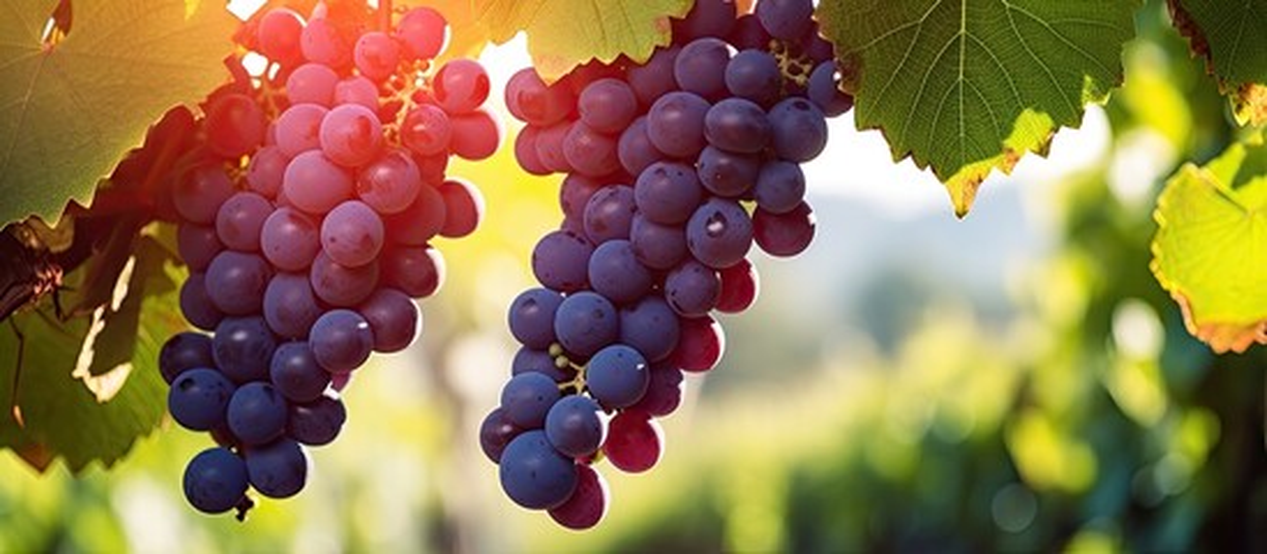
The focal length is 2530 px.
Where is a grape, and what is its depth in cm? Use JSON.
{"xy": [536, 472], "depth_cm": 54.7}
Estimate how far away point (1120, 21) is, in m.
0.541
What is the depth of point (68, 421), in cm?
67.4
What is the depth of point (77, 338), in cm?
64.5
